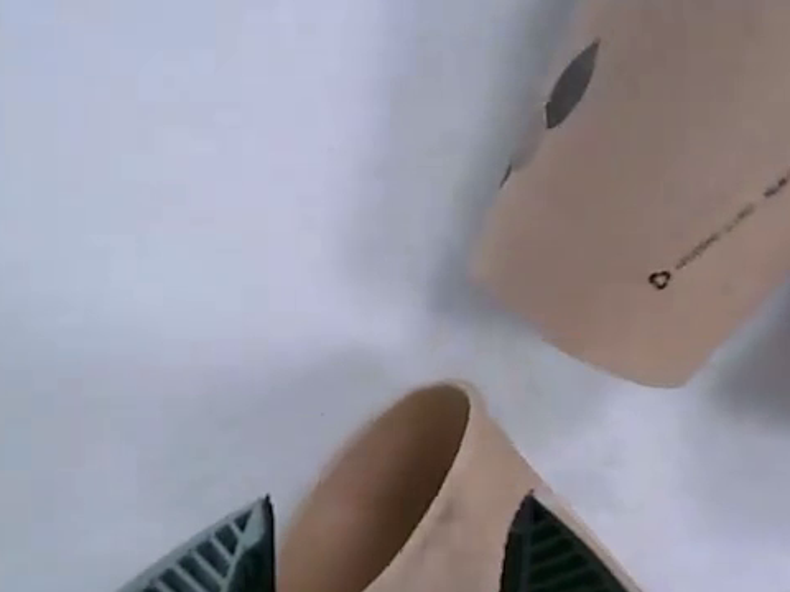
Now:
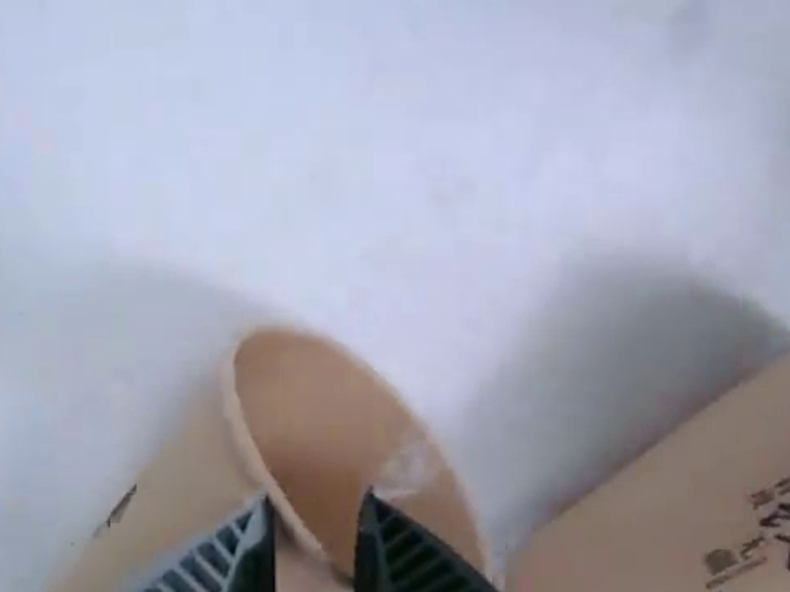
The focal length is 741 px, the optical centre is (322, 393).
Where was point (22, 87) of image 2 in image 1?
out of view
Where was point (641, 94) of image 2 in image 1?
out of view
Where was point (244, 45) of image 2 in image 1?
out of view
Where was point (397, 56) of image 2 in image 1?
out of view
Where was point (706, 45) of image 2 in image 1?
out of view
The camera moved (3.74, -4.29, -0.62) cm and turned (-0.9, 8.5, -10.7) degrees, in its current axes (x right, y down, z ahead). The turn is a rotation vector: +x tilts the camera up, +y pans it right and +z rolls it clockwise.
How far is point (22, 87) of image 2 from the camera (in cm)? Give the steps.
In image 1: out of view, so can't triangulate
Depth ≈ 17.0 cm
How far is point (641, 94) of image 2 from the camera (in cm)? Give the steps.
In image 1: out of view, so can't triangulate
Depth ≈ 16.2 cm
